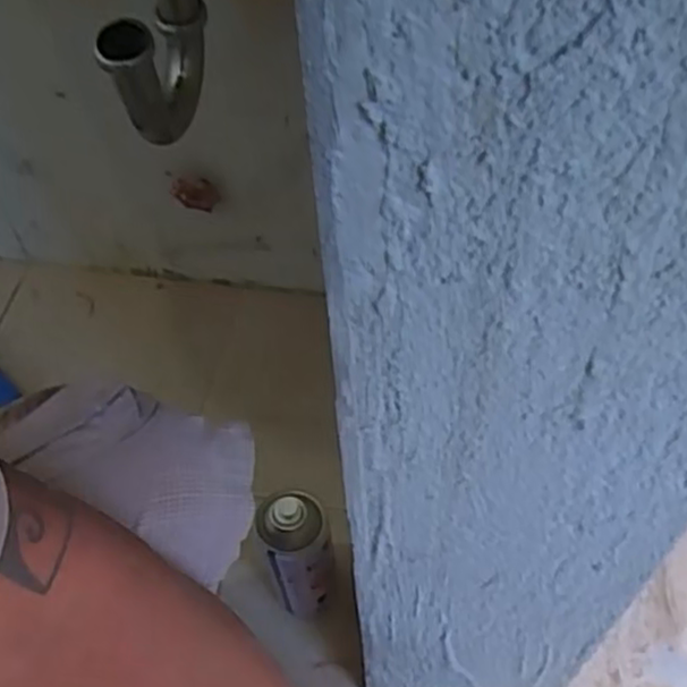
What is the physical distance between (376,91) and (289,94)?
59.1 cm

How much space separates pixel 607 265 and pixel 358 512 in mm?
208

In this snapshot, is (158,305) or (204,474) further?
(158,305)

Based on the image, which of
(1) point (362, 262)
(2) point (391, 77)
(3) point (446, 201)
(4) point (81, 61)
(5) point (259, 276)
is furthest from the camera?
(5) point (259, 276)

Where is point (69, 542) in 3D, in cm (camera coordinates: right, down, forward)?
(-10.6, 7.7, 30.4)

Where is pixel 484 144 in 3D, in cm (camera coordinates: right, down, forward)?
(3.5, -4.9, 21.5)

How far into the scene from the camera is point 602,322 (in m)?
0.262

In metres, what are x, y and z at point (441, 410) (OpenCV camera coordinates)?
(0.038, 0.027, 0.321)

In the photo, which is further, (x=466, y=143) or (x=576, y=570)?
(x=576, y=570)

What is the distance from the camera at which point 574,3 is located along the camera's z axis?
182mm

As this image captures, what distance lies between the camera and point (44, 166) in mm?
948

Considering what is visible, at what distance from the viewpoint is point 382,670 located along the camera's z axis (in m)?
0.645

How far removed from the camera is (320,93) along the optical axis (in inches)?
8.28

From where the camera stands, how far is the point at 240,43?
2.519 ft

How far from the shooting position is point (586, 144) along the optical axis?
0.210 m

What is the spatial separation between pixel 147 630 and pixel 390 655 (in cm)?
33.6

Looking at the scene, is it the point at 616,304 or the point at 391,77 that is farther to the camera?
the point at 616,304

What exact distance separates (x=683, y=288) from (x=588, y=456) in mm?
103

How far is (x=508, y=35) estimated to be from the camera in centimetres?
19.1

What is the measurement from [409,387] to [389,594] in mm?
235

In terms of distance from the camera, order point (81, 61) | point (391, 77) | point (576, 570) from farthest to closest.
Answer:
point (81, 61), point (576, 570), point (391, 77)

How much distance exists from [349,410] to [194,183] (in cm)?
64.0

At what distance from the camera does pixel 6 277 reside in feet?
3.607
